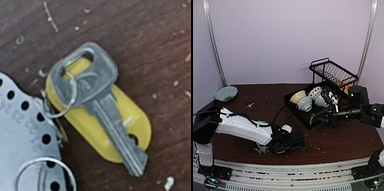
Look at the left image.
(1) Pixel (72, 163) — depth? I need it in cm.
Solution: 12.1 cm
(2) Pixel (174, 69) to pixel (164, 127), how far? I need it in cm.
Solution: 2.2 cm
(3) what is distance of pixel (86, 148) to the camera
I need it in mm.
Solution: 121 mm
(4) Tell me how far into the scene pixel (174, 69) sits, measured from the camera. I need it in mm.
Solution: 117 mm
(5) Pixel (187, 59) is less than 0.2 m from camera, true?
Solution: Yep
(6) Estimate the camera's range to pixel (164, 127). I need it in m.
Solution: 0.113 m
